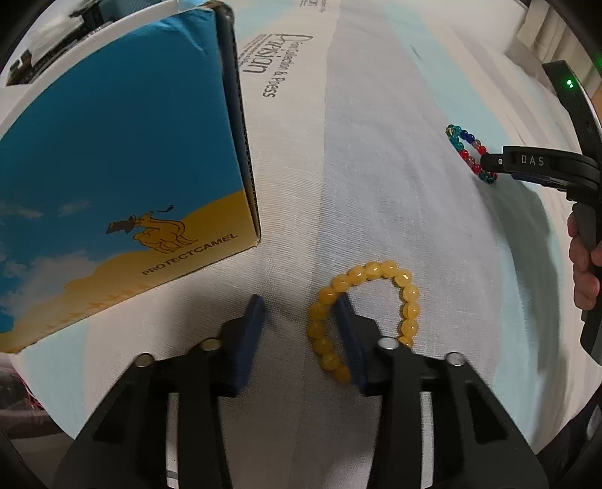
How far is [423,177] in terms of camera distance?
154 mm

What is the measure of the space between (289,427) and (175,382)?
69 mm

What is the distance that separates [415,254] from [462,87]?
1.244ft

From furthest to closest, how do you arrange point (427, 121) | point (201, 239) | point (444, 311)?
point (427, 121) > point (444, 311) > point (201, 239)

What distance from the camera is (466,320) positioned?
116 mm

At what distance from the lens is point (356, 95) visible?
193mm

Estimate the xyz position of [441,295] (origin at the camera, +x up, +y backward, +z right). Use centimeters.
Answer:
(-3.0, -12.2, 8.8)

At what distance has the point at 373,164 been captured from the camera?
0.15m

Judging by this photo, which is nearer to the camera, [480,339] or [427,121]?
[480,339]

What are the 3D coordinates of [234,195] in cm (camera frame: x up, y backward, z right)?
(1.9, -8.2, -2.4)

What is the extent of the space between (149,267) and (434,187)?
0.19m

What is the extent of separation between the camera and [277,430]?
9.3cm

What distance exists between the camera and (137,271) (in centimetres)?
9.3

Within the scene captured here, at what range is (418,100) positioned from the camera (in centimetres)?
20.4

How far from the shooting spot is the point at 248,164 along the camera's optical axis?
7.3 cm

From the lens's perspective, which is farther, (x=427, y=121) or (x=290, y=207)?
(x=427, y=121)

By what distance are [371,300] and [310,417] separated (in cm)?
7.2

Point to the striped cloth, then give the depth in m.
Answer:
[376, 131], 0.170 m

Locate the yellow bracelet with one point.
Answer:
[408,296]
